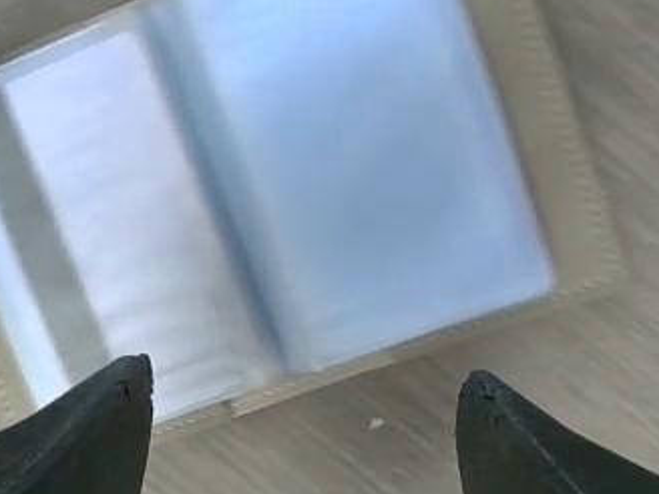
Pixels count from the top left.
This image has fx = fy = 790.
The estimated depth of the spot at pixel (459, 374) from the camera is 194 millimeters.
The camera sees the spot at pixel (25, 390) at a depth of 199 millimeters.
Between the spot at pixel (459, 374) and the spot at pixel (579, 412), the distance is 31 millimeters.
From where the picture was taken, the spot at pixel (579, 412) is about 191 millimeters away.
The distance from the camera to the spot at pixel (643, 272) is 188 millimeters.
In camera coordinates, the spot at pixel (203, 89) has a depth of 183 millimeters.
